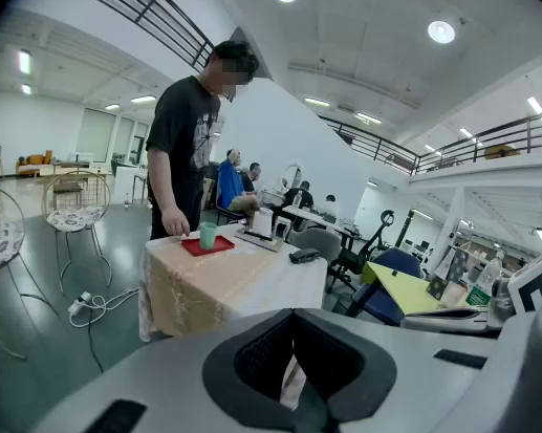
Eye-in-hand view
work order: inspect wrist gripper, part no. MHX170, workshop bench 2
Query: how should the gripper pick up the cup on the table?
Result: grip its sides gently, keep it upright
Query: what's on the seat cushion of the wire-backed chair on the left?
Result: a dark pattern on white
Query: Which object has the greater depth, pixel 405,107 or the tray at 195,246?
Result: Pixel 405,107
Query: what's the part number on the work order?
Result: MHX170
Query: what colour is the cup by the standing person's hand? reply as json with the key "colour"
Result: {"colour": "green"}
